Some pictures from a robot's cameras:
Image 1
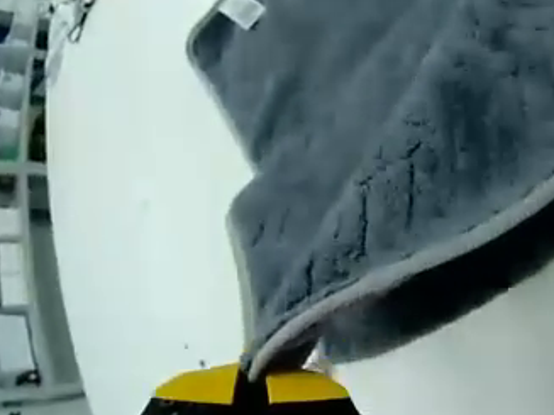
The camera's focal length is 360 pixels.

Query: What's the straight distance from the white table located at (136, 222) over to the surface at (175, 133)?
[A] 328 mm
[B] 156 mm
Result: [B] 156 mm
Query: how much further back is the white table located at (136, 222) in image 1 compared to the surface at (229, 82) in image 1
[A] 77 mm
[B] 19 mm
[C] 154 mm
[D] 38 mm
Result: [C] 154 mm
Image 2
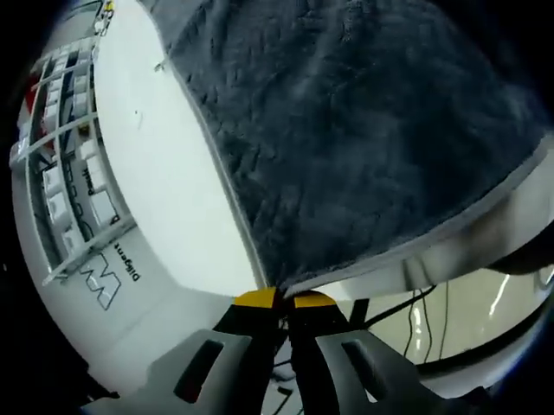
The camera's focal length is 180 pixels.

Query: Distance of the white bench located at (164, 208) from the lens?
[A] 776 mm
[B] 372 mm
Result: [B] 372 mm
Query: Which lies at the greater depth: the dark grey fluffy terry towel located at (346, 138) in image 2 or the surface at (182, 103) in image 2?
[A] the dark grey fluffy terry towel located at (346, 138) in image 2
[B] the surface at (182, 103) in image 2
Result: [B] the surface at (182, 103) in image 2
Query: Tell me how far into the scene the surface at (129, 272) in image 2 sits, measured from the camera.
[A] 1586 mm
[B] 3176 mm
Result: [A] 1586 mm
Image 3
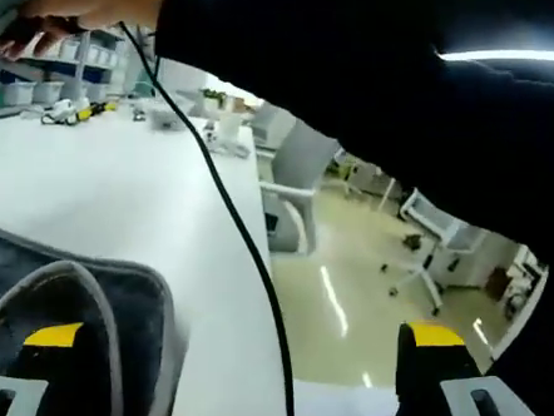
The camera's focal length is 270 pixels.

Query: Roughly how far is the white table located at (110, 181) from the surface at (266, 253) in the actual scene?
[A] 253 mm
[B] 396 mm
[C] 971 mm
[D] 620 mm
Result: [A] 253 mm
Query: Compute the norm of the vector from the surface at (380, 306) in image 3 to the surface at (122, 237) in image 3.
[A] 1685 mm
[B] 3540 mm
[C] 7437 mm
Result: [A] 1685 mm
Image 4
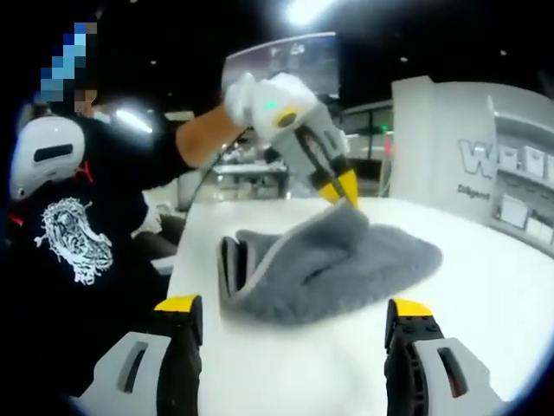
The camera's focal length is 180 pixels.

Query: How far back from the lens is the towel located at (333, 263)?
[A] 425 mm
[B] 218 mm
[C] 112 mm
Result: [B] 218 mm
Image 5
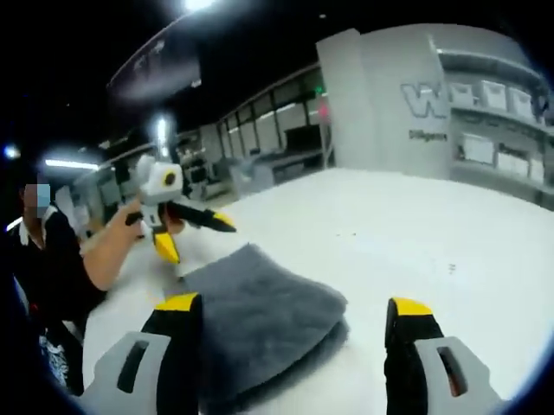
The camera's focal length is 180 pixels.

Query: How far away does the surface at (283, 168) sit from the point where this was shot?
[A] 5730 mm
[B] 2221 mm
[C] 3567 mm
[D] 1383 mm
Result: [B] 2221 mm
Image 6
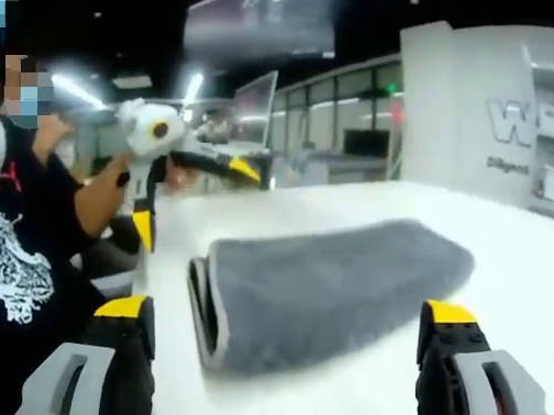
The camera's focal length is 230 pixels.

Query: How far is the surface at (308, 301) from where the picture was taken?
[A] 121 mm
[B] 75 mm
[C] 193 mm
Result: [C] 193 mm
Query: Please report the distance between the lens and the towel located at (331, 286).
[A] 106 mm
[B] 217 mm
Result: [B] 217 mm
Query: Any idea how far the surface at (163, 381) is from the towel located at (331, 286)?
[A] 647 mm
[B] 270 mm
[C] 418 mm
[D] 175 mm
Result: [D] 175 mm
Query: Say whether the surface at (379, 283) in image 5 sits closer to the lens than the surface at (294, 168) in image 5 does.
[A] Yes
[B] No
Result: [A] Yes
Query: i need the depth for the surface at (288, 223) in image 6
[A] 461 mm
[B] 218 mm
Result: [A] 461 mm
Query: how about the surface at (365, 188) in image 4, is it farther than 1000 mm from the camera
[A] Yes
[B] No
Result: [A] Yes
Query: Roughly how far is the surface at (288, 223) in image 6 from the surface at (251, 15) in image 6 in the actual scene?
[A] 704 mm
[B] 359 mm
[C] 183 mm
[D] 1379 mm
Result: [A] 704 mm
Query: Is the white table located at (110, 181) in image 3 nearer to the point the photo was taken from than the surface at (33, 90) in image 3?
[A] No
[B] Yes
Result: [B] Yes
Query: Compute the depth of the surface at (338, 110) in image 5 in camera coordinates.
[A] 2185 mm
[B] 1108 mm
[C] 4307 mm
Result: [A] 2185 mm
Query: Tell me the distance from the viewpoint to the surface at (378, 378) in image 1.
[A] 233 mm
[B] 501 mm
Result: [A] 233 mm
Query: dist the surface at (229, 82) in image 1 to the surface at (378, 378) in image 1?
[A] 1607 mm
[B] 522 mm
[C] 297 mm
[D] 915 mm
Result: [C] 297 mm
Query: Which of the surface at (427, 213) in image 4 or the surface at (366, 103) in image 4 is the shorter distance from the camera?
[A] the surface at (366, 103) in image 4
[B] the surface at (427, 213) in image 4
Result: [B] the surface at (427, 213) in image 4
